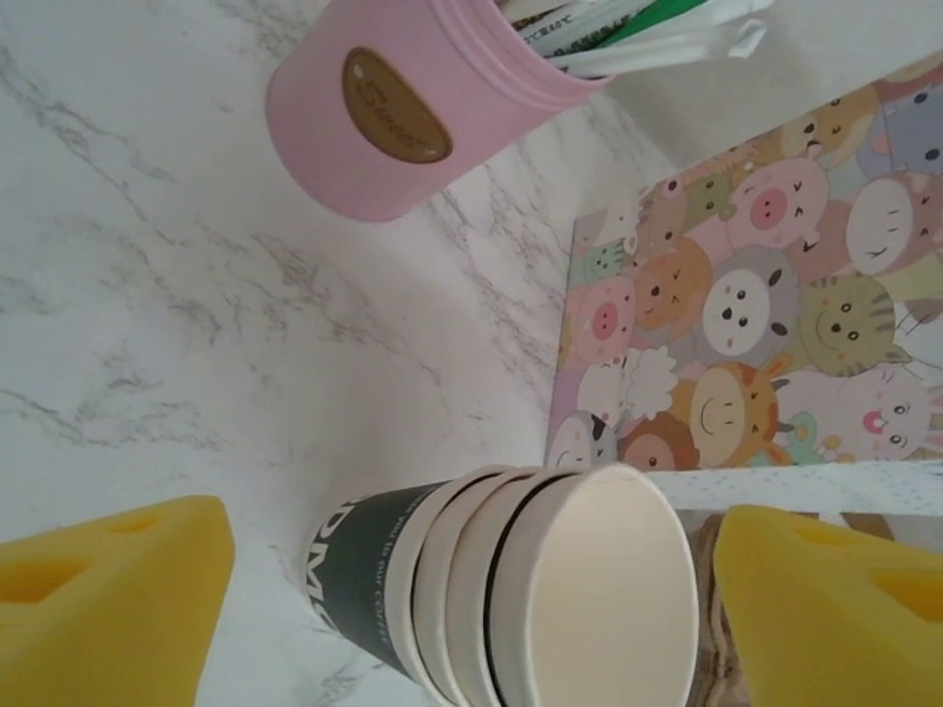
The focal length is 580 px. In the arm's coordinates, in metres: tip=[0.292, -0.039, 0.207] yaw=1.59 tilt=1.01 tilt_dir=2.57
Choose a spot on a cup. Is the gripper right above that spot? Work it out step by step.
Cup: pixel (591, 578)
Going straight down, the gripper lands at: (162, 513)
Gap right in the picture ≈ 0.098 m
Gap up in the picture ≈ -0.018 m
Picture right, in the arm's axes = (cos(yaw), sin(yaw)) = (cos(1.59), sin(1.59)) = (-0.019, 1.000)
Picture up, in the arm's axes = (-sin(yaw), cos(yaw)) = (-1.000, -0.019)
Move = gap right × picture right + gap up × picture up = 0.098 × (-0.019, 1.000) + (-0.018) × (-1.000, -0.019) = (0.016, 0.098) m
New position = tip + move = (0.292, -0.039) + (0.016, 0.098) = (0.308, 0.059) m
Distance to move = √(0.016² + 0.098²) = 0.099 m
Lined up (within 0.02 m)? 0.099 ≥ 0.02, so no
